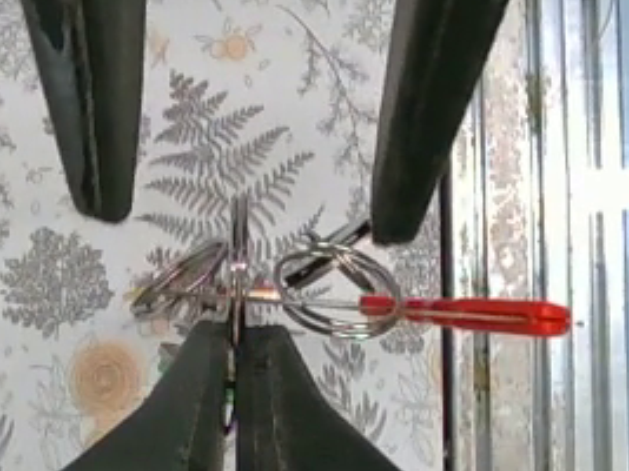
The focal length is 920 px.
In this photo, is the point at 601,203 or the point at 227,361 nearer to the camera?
the point at 227,361

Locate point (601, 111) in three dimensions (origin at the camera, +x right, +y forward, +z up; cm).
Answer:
(15.1, 49.2, 6.5)

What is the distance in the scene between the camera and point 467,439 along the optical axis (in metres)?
0.487

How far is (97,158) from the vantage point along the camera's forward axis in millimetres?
101

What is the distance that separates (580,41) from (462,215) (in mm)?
112

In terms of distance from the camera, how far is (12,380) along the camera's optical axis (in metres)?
0.494

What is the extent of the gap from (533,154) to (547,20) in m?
0.072

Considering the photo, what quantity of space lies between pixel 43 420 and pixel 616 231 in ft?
1.056

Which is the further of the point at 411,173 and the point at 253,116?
the point at 253,116

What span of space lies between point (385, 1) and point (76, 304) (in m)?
0.236

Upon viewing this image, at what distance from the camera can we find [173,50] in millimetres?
500

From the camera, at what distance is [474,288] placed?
1.609ft

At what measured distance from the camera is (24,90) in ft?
1.642

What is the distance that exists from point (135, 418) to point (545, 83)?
0.433 m

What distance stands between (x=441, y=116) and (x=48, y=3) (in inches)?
1.62

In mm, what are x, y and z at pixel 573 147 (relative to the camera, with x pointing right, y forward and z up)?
(136, 492, 47)

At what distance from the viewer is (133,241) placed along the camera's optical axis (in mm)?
496

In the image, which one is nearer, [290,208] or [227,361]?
[227,361]

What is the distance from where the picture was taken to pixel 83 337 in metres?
0.494

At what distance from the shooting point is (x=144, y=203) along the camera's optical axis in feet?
1.629

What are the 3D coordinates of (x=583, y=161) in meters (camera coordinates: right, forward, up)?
(0.140, 0.492, 0.039)
